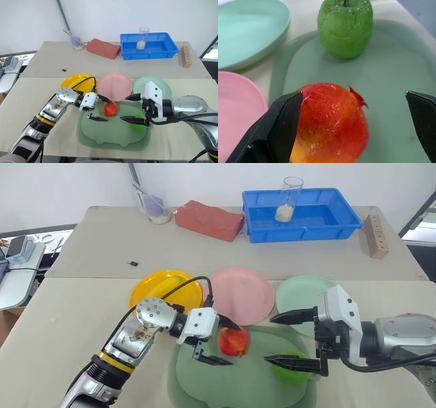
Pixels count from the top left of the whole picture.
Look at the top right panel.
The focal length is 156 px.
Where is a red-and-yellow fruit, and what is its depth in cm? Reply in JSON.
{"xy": [329, 127], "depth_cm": 10.0}
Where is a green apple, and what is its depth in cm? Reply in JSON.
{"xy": [345, 23], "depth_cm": 15.3}
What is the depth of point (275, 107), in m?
0.074
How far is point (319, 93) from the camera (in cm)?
11.4
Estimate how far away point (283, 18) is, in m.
0.257
